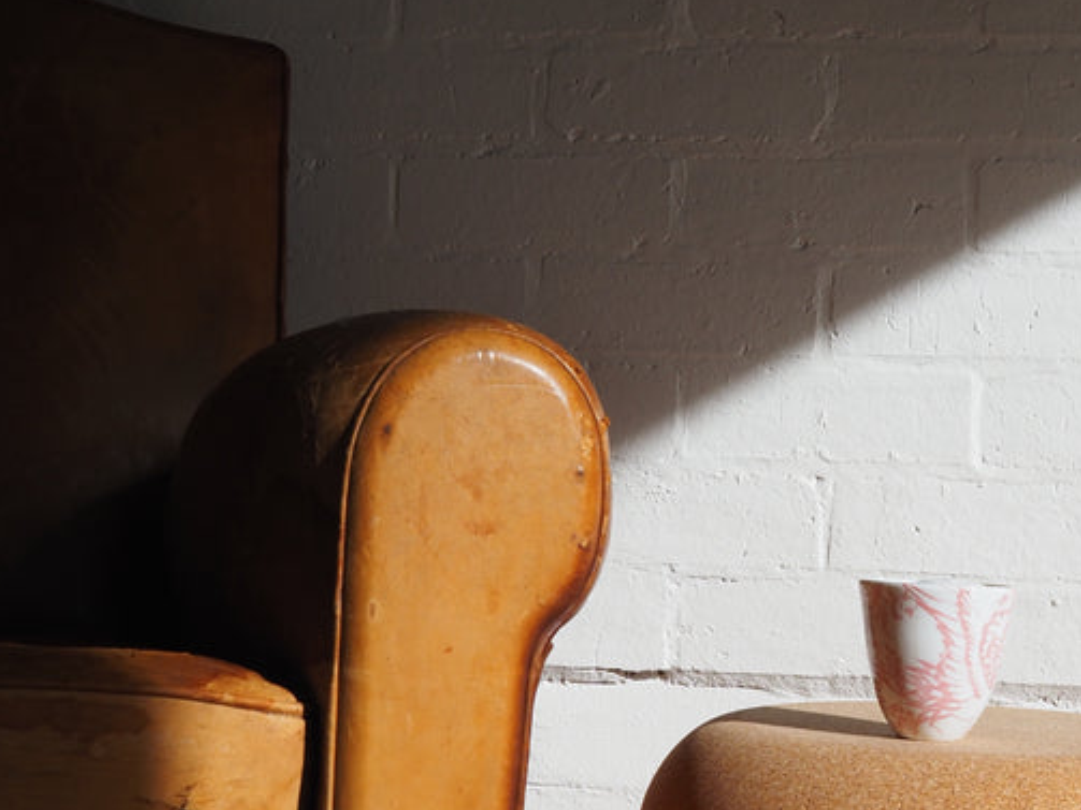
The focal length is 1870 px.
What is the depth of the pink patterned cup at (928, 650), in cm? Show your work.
Opposite edges: (936, 578), (936, 742)
Physical size ~ 12.4 cm
Size in pixels = 742 - 578 = 164 px
Depth = focal length * physical size / size in pixels = 1870 * 12.4 / 164 = 141.4 cm
